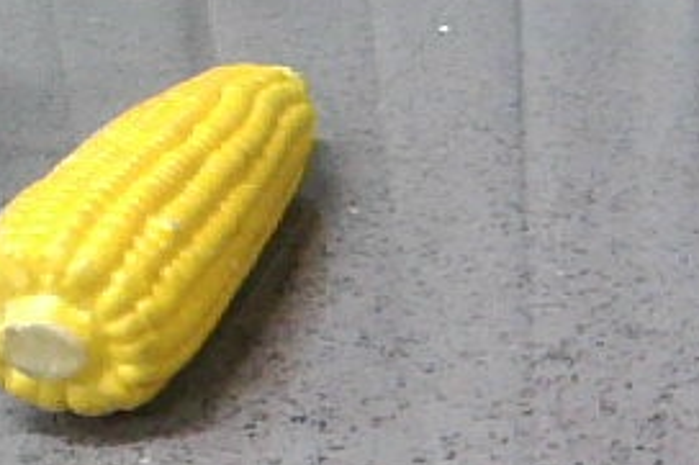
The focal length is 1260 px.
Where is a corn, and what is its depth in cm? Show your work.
Pixel: (142, 242)
Edges: (68, 155), (229, 306)
Span in pixels = sqrt((229 - 68)^2 + (306 - 155)^2) = 221 px
True span: about 5.2 cm
Depth = focal length * true span / span in pixels = 1260 * 5.2 / 221 = 29.6 cm
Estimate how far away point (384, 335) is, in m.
0.319
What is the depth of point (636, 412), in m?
0.286
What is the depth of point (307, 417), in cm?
28.6
